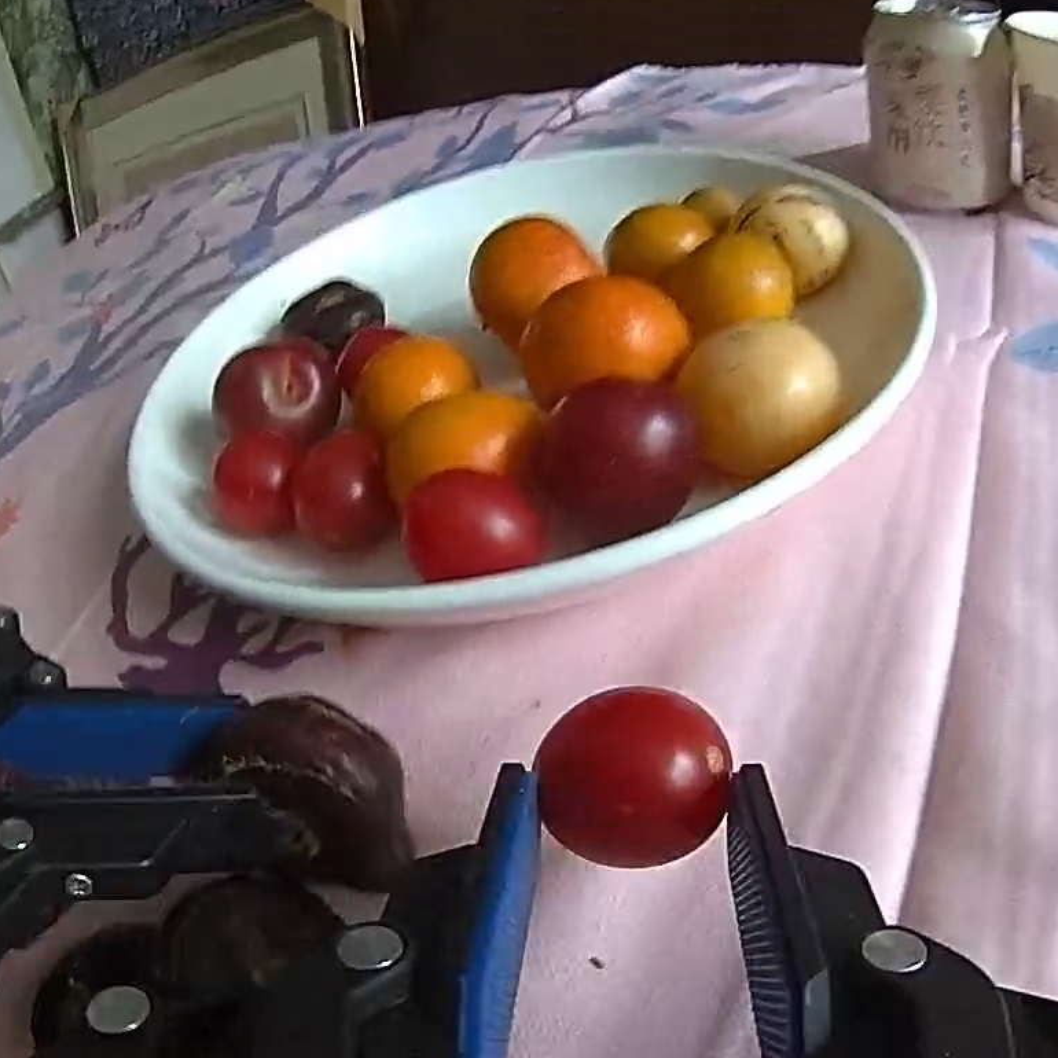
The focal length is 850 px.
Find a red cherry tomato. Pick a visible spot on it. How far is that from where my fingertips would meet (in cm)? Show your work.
Where the fingertips would meet: at (642, 810), depth ≈ 12.9 cm
Red cherry tomato: at (634, 768), depth ≈ 12.1 cm
Forward = object depth - fingertip depth = 12.1 - 12.9 = -0.8 cm
Right of the fingertips ≈ -0.1 cm
Down from the fingertips ≈ -0.9 cm
Distance = √(forward² + right² + down²) = √((-0.8)² + (-0.1)² + (-0.9)²) = 1.2 cm
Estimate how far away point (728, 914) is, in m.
0.147
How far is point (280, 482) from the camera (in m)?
0.215
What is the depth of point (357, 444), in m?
0.211
